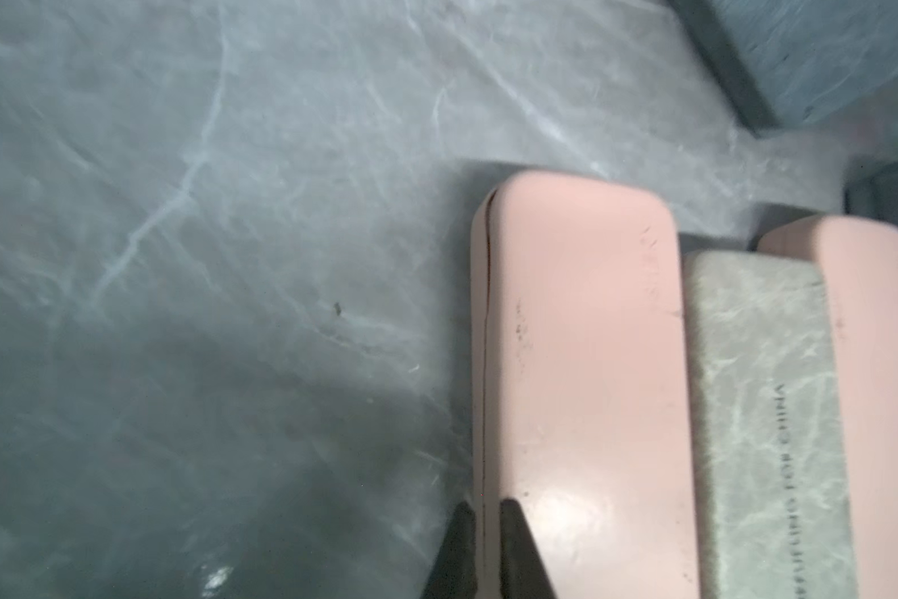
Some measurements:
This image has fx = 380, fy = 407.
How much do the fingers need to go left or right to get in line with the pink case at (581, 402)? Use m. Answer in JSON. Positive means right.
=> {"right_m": 0.026}
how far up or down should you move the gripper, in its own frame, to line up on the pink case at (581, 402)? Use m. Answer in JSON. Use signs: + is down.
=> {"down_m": -0.010}
